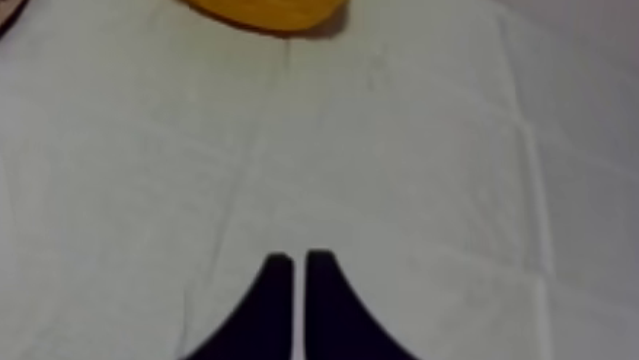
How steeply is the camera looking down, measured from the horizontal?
Approx. 46 degrees.

